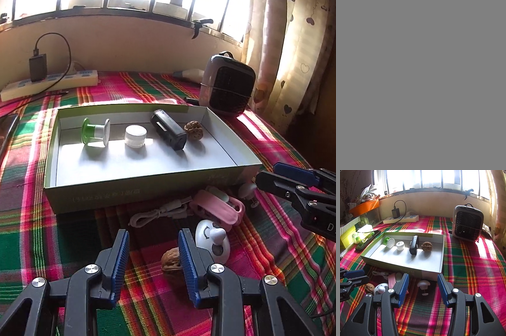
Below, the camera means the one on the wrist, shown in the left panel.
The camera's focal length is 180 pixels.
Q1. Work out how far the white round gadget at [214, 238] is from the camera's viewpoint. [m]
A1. 0.135 m

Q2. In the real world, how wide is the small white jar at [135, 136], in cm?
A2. 2.6 cm

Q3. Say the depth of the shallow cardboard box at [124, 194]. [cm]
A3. 15.4 cm

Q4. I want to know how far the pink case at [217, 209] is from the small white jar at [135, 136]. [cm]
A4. 12.6 cm

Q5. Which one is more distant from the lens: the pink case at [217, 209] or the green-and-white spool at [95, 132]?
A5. the green-and-white spool

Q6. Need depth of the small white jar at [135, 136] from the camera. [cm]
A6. 21.1 cm

